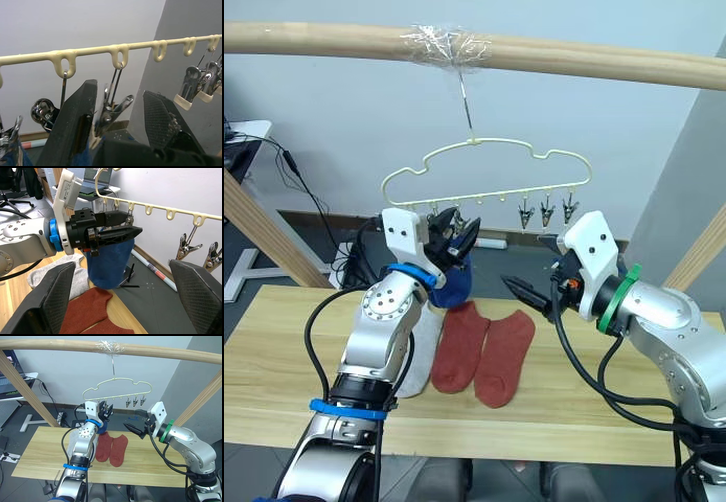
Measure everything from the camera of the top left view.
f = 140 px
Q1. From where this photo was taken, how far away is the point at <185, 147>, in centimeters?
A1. 6.2cm.

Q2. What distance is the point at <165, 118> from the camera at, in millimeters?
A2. 72mm.

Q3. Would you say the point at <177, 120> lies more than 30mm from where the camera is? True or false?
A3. True.

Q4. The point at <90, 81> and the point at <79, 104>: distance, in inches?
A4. 1.2in.

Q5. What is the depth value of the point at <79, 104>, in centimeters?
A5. 6.9cm.

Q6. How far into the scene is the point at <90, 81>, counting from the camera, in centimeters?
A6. 9.7cm.

